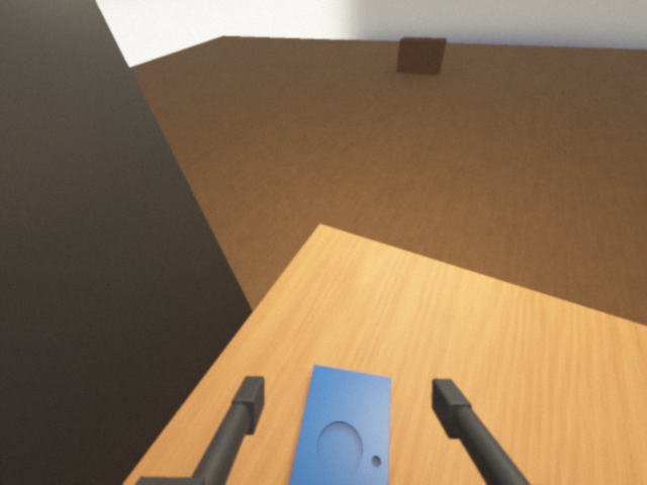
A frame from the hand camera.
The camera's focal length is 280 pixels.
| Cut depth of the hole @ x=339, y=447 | 0.6 centimetres |
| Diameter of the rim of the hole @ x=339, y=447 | 4.1 centimetres |
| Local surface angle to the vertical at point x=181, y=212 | 0 degrees |
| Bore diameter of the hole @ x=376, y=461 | 0.8 centimetres |
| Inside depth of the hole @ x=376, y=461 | 1.1 centimetres |
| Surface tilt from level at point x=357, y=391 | 0 degrees |
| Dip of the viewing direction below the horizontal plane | 47 degrees |
